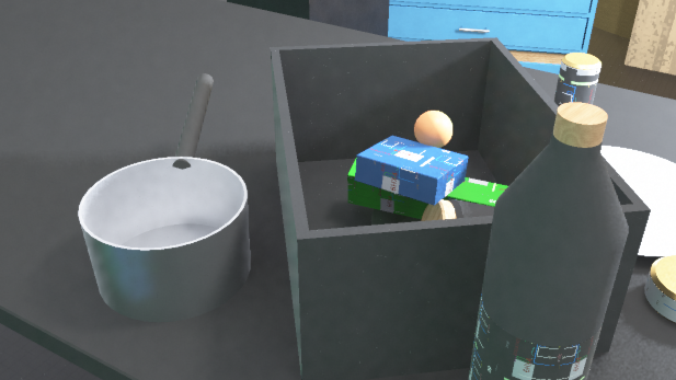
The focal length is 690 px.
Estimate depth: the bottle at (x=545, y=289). 44.5 cm.
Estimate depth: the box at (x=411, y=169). 69.5 cm.
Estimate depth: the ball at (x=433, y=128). 74.7 cm.
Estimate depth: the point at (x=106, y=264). 67.9 cm.
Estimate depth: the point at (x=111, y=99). 112.9 cm.
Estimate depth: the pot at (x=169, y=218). 83.1 cm.
